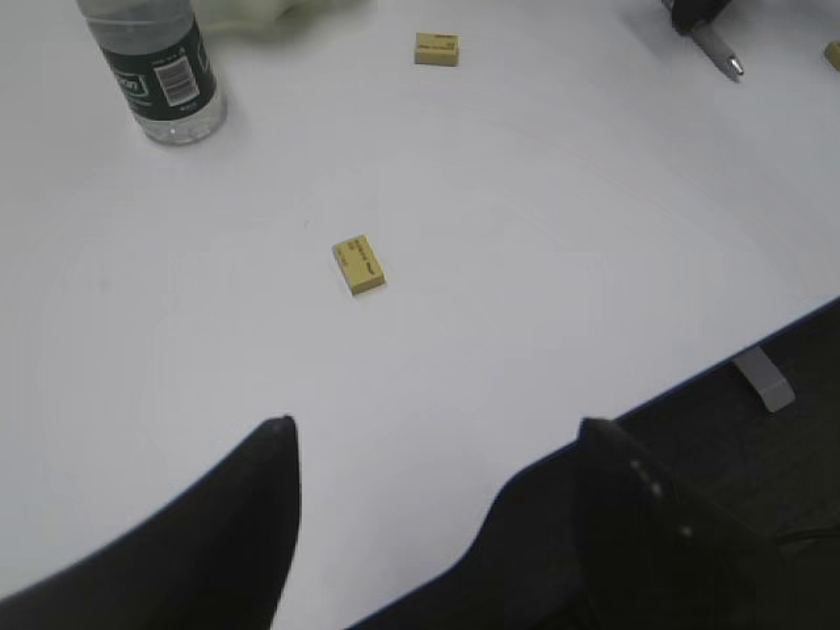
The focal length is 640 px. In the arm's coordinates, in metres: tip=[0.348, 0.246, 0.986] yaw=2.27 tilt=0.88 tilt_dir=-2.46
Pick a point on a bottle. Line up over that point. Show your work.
Bottle: pixel (155, 67)
Where the gripper would land: (412, 581)
Gap right in the picture: about -0.158 m
Gap up in the picture: about 0.271 m
Picture right, in the arm's axes = (cos(yaw), sin(yaw)) = (cos(2.27), sin(2.27)) = (-0.644, 0.765)
Picture up, in the arm's axes = (-sin(yaw), cos(yaw)) = (-0.765, -0.644)
Move = gap right * picture right + gap up * picture up = -0.158 * (-0.644, 0.765) + 0.271 * (-0.765, -0.644) = (-0.106, -0.295) m
New position = tip + move = (0.348, 0.246) + (-0.106, -0.295) = (0.242, -0.049) m
Distance to move = sqrt((-0.106)^2 + (-0.295)^2) = 0.313 m
Lined up before the move (within 0.02 m)? 0.313 >= 0.02, so no
